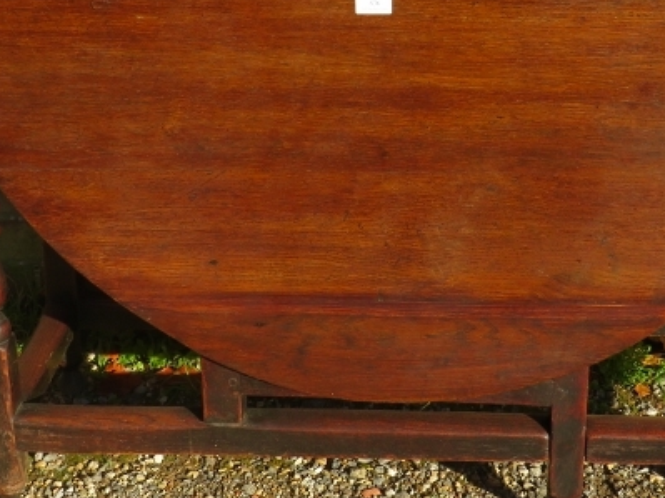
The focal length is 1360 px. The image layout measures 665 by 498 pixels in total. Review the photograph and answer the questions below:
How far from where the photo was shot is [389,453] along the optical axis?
2407 millimetres

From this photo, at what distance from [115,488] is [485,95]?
3.62 feet

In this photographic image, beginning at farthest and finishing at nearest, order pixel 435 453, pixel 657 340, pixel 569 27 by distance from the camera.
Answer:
pixel 657 340, pixel 435 453, pixel 569 27

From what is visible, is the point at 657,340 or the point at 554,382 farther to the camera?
the point at 657,340

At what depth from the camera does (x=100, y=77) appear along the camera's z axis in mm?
2138

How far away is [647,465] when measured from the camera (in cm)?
247

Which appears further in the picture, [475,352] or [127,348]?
[127,348]

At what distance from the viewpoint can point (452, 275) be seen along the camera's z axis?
7.32 feet

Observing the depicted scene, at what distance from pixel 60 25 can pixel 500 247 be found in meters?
0.77

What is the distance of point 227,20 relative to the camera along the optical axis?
2.08 meters

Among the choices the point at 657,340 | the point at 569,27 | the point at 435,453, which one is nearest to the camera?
the point at 569,27

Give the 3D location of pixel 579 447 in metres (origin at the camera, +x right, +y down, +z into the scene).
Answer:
(0.43, 0.35, 2.37)

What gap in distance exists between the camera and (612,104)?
6.82 feet

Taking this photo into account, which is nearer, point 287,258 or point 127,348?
point 287,258

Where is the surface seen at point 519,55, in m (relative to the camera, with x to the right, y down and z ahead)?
(0.28, -0.29, 2.06)

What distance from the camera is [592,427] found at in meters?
2.38

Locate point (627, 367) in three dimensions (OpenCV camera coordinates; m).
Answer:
(0.64, 0.26, 2.94)

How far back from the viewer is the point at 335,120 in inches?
83.7

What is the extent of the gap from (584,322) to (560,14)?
0.53m

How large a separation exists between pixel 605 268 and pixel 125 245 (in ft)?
2.58

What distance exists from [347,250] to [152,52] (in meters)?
0.44

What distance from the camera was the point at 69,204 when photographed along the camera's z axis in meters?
2.24

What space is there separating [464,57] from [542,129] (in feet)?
0.56
